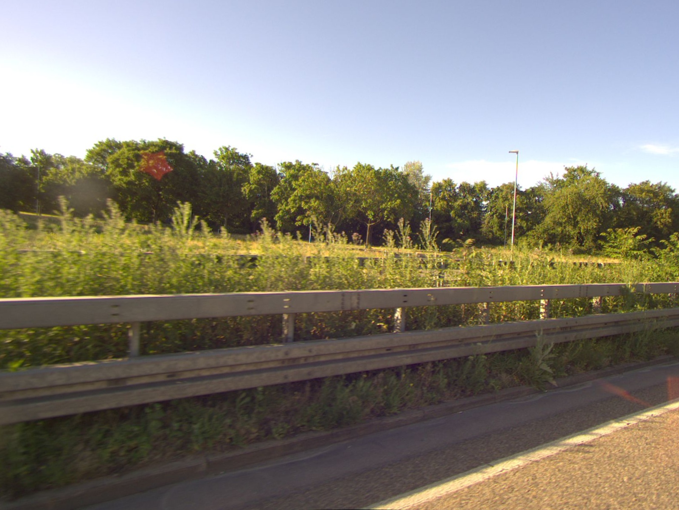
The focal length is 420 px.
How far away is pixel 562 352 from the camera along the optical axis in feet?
17.2

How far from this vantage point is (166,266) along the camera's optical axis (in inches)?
165

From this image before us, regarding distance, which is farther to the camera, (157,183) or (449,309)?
(157,183)

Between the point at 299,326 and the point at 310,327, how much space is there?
0.15 meters

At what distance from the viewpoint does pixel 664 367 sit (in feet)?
18.9

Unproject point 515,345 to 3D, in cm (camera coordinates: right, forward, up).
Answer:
(239, 554, -118)

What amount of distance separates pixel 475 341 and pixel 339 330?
4.80 feet

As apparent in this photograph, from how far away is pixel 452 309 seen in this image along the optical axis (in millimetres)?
5603

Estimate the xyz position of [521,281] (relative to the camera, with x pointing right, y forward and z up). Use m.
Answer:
(2.84, 6.38, -0.40)

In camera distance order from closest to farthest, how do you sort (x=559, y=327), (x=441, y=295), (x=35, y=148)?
(x=441, y=295)
(x=559, y=327)
(x=35, y=148)

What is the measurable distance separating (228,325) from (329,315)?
1.12 metres

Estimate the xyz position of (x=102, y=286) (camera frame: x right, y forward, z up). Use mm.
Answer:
(-2059, 3738, -259)

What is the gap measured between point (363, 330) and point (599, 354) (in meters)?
3.66

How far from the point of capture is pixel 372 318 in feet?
14.8

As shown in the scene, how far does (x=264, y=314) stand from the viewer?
13.7 feet

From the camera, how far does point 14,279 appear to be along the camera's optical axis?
3246 mm

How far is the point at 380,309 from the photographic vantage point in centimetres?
480

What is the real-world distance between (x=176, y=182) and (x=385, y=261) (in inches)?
2478

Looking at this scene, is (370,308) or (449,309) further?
(449,309)

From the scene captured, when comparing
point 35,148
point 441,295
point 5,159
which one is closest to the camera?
point 441,295

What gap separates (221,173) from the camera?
2590 inches

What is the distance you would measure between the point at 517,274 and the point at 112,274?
533 centimetres

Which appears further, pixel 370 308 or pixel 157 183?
pixel 157 183
